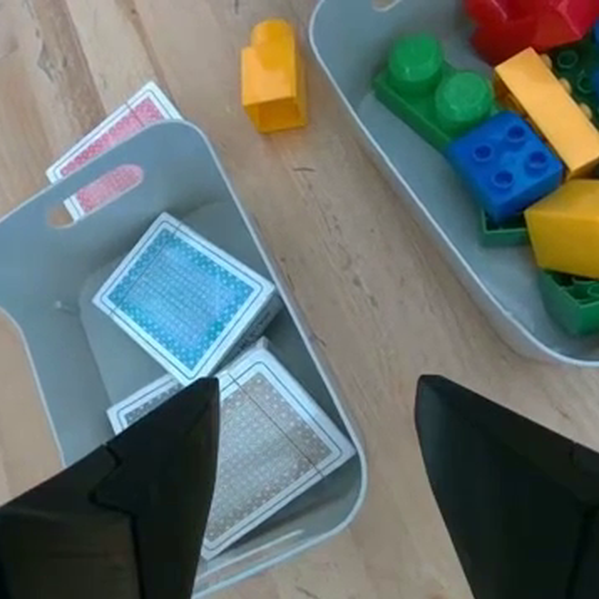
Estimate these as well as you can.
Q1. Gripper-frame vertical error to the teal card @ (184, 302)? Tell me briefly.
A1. It's 4.1 cm down.

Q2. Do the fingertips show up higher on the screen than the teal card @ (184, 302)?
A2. No.

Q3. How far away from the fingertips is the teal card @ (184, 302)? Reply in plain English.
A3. Straight-line range from the fingertips to the teal card @ (184, 302): 18.1 cm.

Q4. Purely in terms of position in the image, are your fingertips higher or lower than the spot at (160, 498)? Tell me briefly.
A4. The fingertips are higher in the image.

